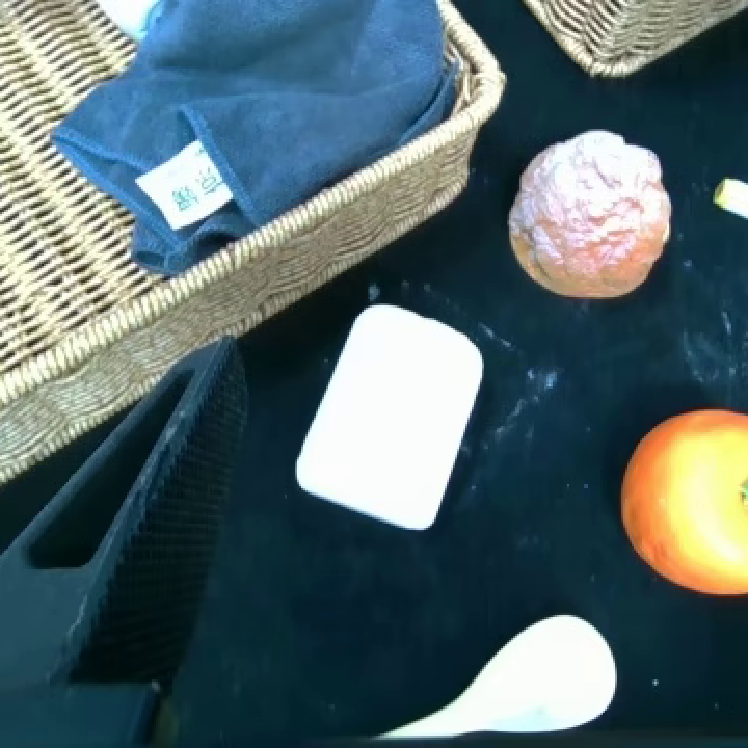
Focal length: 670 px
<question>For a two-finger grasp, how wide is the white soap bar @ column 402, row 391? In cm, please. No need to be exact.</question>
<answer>That'd be about 6 centimetres.</answer>
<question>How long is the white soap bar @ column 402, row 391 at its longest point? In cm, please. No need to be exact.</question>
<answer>Somewhere around 8 centimetres.</answer>
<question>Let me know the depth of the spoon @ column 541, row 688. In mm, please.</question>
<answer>The depth is 263 millimetres.</answer>
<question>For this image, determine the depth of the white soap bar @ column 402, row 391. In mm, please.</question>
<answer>It's about 276 millimetres away.</answer>
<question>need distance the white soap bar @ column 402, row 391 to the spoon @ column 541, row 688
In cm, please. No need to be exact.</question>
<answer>Looks like 13 centimetres.</answer>
